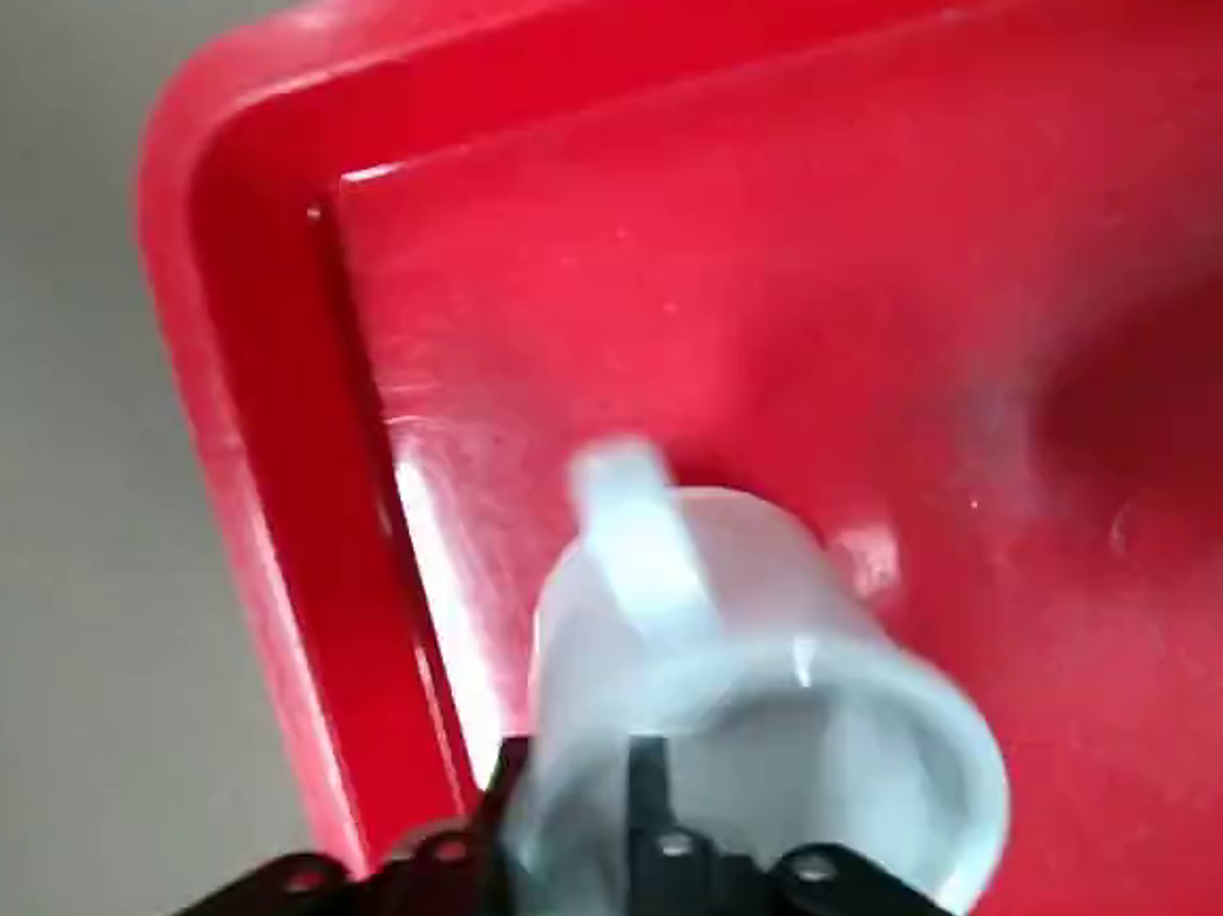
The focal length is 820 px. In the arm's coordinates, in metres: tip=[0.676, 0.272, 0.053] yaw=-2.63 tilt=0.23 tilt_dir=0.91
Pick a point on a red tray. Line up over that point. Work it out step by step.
Red tray: at (933, 259)
Spot straight below the gripper: (587, 774)
Offset right in the picture ≈ 0.062 m
Offset up in the picture ≈ 0.096 m
Picture right, in the arm's axes = (cos(yaw), sin(yaw)) = (cos(-2.63), sin(-2.63)) = (-0.872, -0.490)
Picture up, in the arm's axes = (-sin(yaw), cos(yaw)) = (0.490, -0.872)
Move = offset right × picture right + offset up × picture up = 0.062 × (-0.872, -0.490) + 0.096 × (0.490, -0.872) = (-0.007, -0.114) m
Goal = tip + move = (0.676, 0.272) + (-0.007, -0.114) = (0.669, 0.158) m
Length of the move = √((-0.007)² + (-0.114)²) = 0.114 m
Already lined up (within 0.02 m)? 0.114 ≥ 0.02, so no
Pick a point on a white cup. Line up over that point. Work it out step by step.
White cup: at (698, 622)
Spot straight below the gripper: (587, 774)
Offset right in the picture ≈ 0.021 m
Offset up in the picture ≈ 0.033 m
Picture right, in the arm's axes = (cos(yaw), sin(yaw)) = (cos(-2.63), sin(-2.63)) = (-0.872, -0.490)
Picture up, in the arm's axes = (-sin(yaw), cos(yaw)) = (0.490, -0.872)
Move = offset right × picture right + offset up × picture up = 0.021 × (-0.872, -0.490) + 0.033 × (0.490, -0.872) = (-0.002, -0.039) m
Goal = tip + move = (0.676, 0.272) + (-0.002, -0.039) = (0.674, 0.233) m
Length of the move = √((-0.002)² + (-0.039)²) = 0.039 m
Already lined up (within 0.02 m)? 0.039 ≥ 0.02, so no
